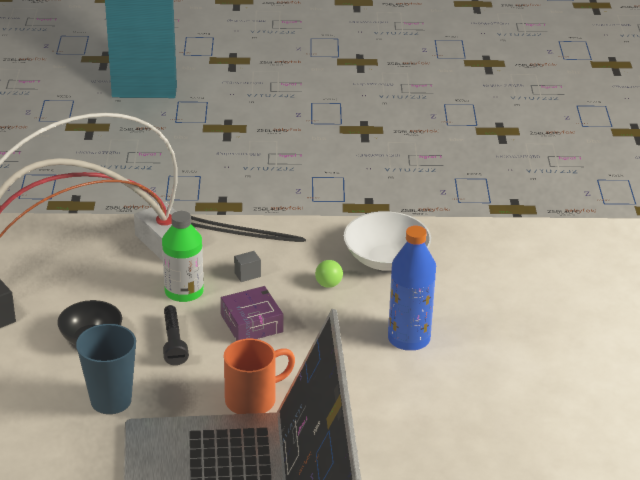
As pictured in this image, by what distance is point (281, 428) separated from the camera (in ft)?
7.156

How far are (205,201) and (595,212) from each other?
987 millimetres

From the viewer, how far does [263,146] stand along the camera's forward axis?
4.114 m

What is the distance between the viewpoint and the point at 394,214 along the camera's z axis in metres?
2.579

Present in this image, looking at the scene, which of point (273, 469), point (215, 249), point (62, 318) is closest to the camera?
point (273, 469)

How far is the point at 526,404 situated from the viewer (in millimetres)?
2264

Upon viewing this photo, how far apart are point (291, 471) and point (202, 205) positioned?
1861 mm

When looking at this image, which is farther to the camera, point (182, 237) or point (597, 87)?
point (597, 87)

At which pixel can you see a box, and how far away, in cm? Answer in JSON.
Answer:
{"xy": [252, 314], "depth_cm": 236.2}

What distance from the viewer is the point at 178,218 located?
2379 mm

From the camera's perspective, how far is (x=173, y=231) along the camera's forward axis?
7.830ft

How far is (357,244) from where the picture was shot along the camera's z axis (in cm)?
255.3

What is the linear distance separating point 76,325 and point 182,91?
6.672 ft

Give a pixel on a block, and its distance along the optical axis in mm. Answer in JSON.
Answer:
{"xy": [247, 266], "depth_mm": 2474}

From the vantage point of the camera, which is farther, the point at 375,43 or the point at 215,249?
the point at 375,43

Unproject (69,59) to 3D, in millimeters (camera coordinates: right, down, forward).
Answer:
(-728, -524, 4472)

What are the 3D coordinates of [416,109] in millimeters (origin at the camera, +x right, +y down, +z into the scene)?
(268, -363, 4282)

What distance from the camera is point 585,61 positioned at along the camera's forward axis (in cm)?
451.7

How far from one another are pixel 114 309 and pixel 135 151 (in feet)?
5.740
